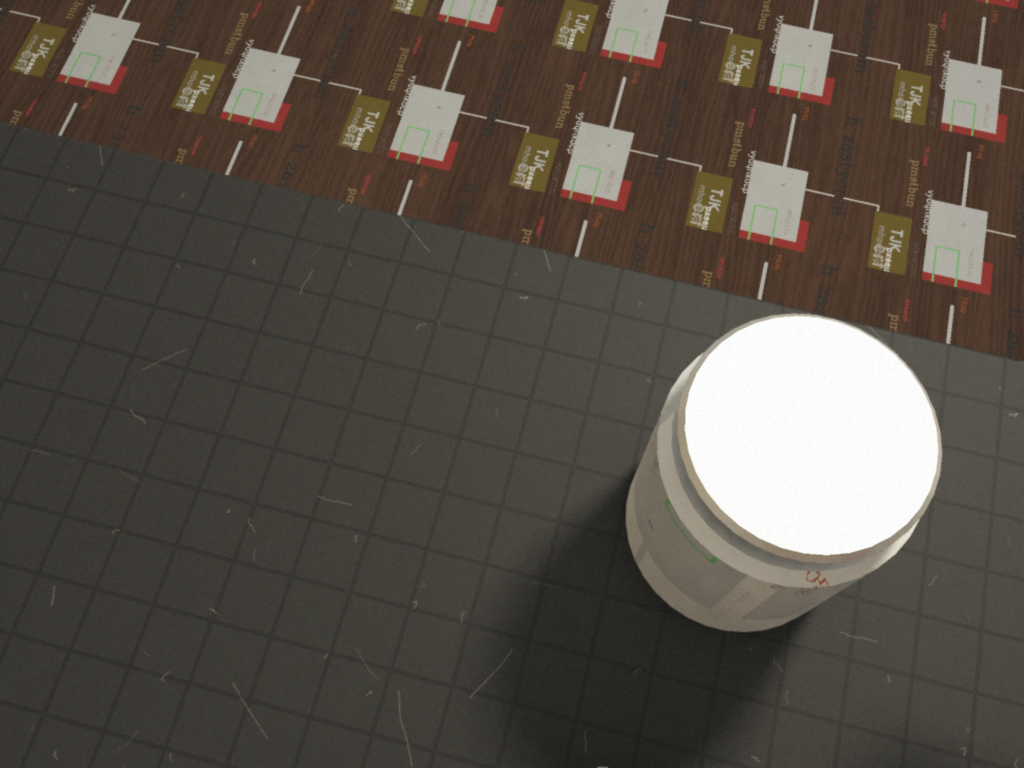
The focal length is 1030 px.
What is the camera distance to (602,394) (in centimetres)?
41.6

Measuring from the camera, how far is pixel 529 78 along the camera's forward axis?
56.56 inches

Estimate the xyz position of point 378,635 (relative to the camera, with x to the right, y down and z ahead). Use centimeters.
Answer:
(-4.9, 9.3, 37.9)

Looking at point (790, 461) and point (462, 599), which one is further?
point (462, 599)

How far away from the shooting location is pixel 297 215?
1.462ft

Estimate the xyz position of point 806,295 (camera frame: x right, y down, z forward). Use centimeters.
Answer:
(37.6, -11.3, 131.4)

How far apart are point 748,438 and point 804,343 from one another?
35 millimetres

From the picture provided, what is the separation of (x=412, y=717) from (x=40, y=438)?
0.601ft

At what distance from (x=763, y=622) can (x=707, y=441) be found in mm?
97

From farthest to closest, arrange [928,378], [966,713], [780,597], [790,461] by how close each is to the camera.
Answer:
[928,378], [966,713], [780,597], [790,461]

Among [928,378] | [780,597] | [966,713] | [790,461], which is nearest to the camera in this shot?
[790,461]

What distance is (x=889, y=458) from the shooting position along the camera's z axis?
0.956 ft

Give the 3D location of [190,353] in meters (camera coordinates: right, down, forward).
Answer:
(-0.131, -0.012, 0.421)

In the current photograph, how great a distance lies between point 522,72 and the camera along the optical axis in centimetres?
144.0

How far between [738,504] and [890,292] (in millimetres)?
1124

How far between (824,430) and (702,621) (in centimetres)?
10.9

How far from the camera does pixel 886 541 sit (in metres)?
0.28

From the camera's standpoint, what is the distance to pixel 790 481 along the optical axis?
0.29 meters

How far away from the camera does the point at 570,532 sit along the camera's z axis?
0.40 m

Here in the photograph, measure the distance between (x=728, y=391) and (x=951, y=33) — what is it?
4.588ft

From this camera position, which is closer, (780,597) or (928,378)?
(780,597)

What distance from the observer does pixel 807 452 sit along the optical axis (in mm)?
292
